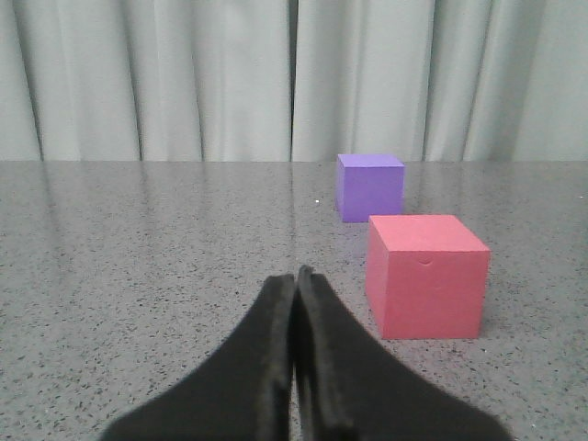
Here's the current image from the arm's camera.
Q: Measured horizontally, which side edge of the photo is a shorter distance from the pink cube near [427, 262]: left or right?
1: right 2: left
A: 1
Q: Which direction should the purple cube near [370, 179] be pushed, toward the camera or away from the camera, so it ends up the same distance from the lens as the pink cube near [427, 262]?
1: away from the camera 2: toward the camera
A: 2
